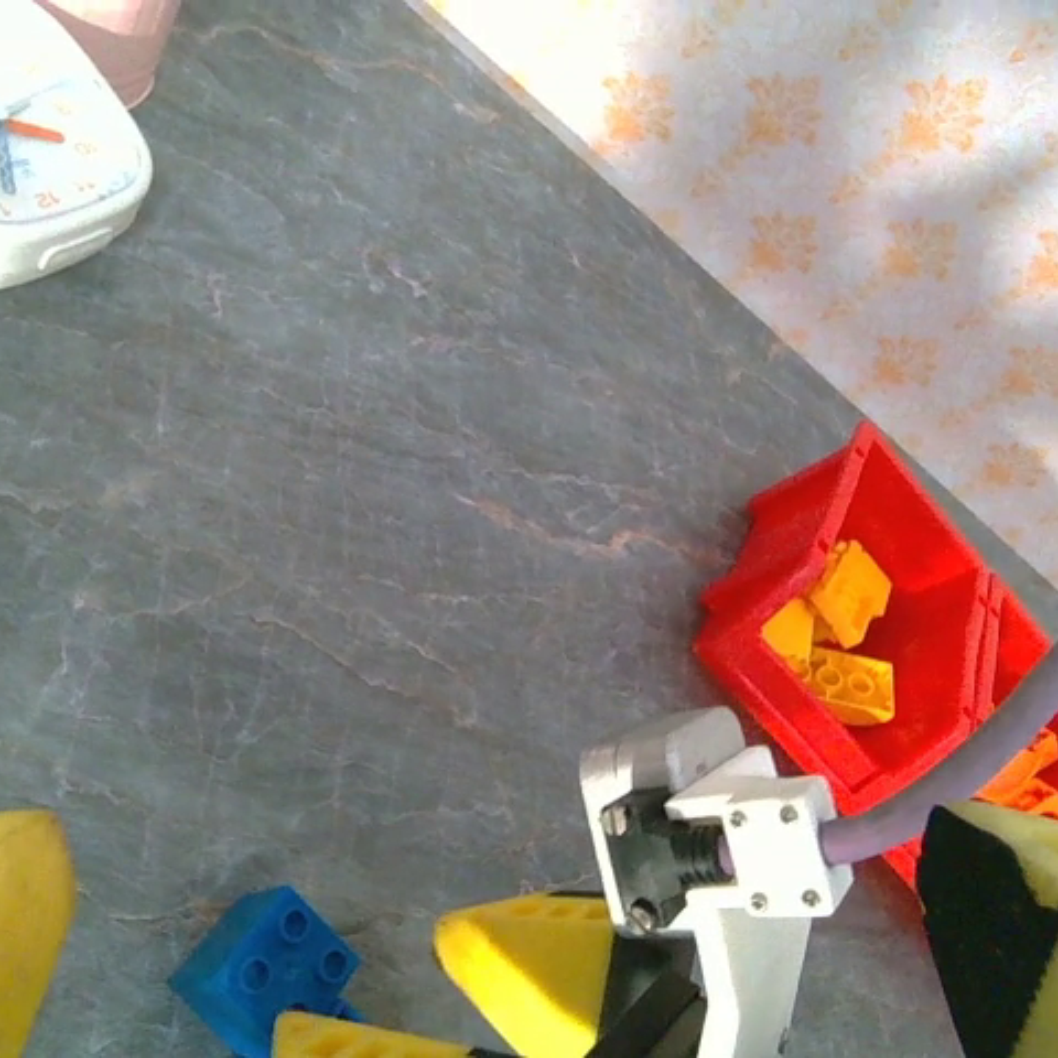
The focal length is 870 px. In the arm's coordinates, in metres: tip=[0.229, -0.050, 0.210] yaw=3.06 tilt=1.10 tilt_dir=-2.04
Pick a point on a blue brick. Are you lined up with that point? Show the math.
Blue brick: pixel (272, 957)
Going straight down, the gripper lands at: (64, 951)
Gap right in the image ≈ 0.045 m
Gap up in the image ≈ -0.001 m
Image right, in the arm's axes = (cos(yaw), sin(yaw)) = (cos(3.06), sin(3.06)) = (-0.997, 0.082)
Image up, in the arm's axes = (-sin(yaw), cos(yaw)) = (-0.082, -0.997)
Move = gap right × image right + gap up × image up = 0.045 × (-0.997, 0.082) + (-0.001) × (-0.082, -0.997) = (-0.045, 0.005) m
Goal = tip + move = (0.229, -0.050) + (-0.045, 0.005) = (0.184, -0.045) m
Distance to move = √((-0.045)² + 0.005²) = 0.045 m
Lined up (within 0.02 m)? 0.045 ≥ 0.02, so no
